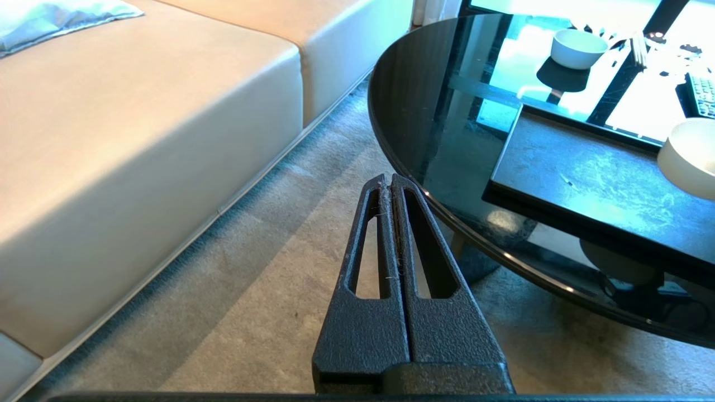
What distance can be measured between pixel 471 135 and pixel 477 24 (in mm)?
506

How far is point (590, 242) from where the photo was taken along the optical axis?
1.570 ft

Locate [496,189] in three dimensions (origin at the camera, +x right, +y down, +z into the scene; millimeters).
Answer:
(200, -29, 529)

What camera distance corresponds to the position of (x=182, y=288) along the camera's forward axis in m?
0.890

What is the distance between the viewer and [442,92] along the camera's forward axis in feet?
2.362

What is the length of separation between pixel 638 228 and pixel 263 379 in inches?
28.11

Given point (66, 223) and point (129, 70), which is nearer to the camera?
point (66, 223)

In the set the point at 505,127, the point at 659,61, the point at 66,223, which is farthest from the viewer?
the point at 659,61

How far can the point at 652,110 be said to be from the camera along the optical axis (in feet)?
2.349

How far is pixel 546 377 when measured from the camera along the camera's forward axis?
795 mm

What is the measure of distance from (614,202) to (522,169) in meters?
0.133

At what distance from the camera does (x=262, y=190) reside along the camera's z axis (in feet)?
3.741

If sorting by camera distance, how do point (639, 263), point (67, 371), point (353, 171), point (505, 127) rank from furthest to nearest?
point (353, 171) → point (67, 371) → point (505, 127) → point (639, 263)

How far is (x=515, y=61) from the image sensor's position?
0.833 m

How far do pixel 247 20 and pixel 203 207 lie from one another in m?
0.530

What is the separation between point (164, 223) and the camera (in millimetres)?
709

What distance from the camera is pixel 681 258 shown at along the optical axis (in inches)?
17.97

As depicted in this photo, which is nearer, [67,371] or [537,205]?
[537,205]

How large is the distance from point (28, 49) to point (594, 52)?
1180mm

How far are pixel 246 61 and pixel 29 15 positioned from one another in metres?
0.426

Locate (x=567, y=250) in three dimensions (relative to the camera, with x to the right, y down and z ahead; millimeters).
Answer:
(268, 52, 467)

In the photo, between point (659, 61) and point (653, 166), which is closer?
point (653, 166)

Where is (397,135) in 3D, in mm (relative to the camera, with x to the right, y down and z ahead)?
(67, -124, 616)
